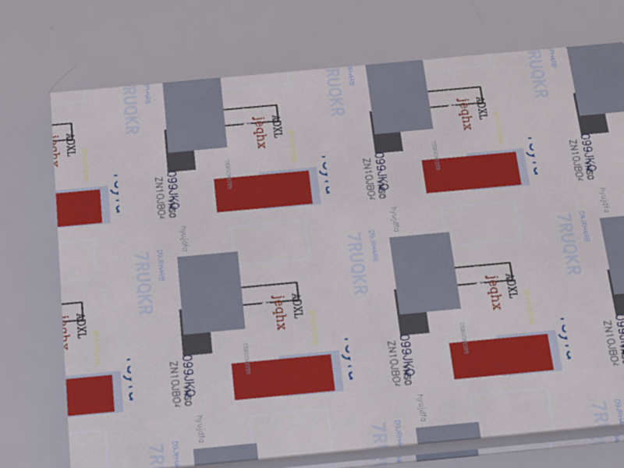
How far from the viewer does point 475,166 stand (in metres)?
0.643

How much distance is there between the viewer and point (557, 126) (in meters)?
0.649

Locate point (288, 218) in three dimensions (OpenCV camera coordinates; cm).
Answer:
(-0.6, -0.4, 63.5)

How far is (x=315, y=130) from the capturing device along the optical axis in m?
0.649

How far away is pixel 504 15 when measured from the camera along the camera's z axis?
26.89 inches

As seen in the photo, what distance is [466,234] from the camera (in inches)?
24.87

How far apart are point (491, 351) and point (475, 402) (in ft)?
0.052

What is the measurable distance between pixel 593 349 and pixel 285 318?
3.20 inches

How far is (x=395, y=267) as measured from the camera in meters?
0.627

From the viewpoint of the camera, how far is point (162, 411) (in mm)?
605

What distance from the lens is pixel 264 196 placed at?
2.094 feet

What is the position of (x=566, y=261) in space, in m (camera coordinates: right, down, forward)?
(0.068, 0.007, 0.627)

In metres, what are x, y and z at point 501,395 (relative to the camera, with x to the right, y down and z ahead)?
(0.049, 0.042, 0.607)

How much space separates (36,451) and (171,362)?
4.2 cm

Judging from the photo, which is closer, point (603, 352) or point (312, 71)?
point (603, 352)

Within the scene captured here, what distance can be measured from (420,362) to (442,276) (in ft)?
0.087

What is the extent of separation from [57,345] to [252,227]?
6.1cm

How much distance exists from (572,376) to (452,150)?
0.076 metres

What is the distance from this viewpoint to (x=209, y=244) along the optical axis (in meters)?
0.631

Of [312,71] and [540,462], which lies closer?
[540,462]
